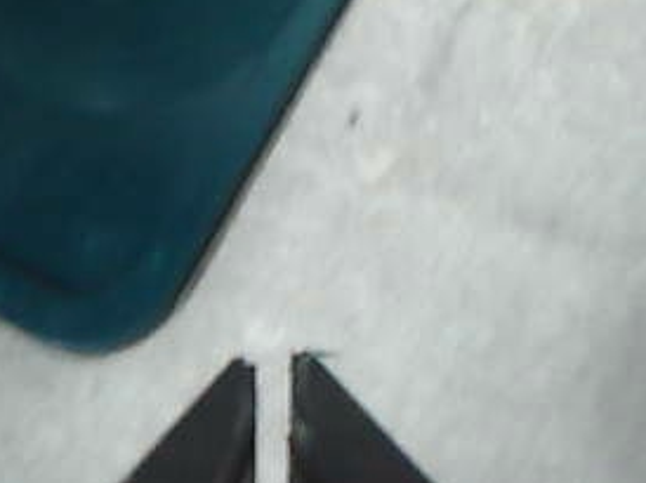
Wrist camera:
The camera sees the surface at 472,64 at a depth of 27.7 centimeters.
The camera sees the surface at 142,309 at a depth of 25.9 centimeters.
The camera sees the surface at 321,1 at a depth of 27.9 centimeters.
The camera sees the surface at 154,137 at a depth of 27.6 centimeters.
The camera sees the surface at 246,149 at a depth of 26.9 centimeters.
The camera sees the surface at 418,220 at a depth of 26.8 centimeters.
